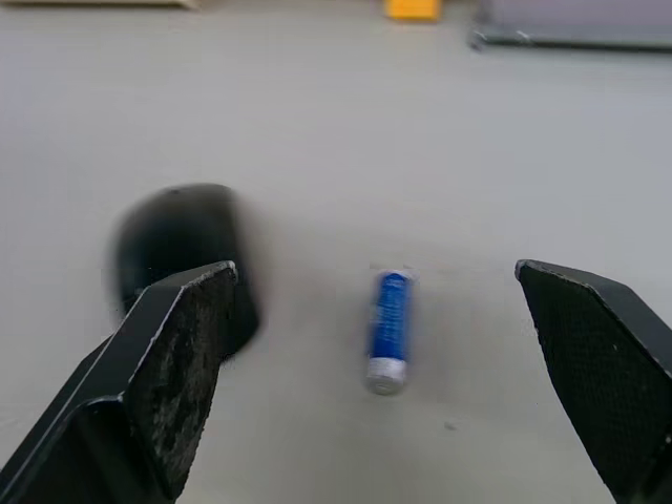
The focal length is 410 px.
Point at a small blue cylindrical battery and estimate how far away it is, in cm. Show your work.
Position in the image: (385, 375)
Edges: (371, 331), (406, 333)
Span in the image = sqrt((406 - 371)^2 + (333 - 331)^2) = 35 px
Real span: about 1.3 cm
Depth = focal length * real span / span in the image = 410 * 1.3 / 35 = 15.2 cm
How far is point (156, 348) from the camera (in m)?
0.061
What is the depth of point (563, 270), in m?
0.088
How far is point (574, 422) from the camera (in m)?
0.078
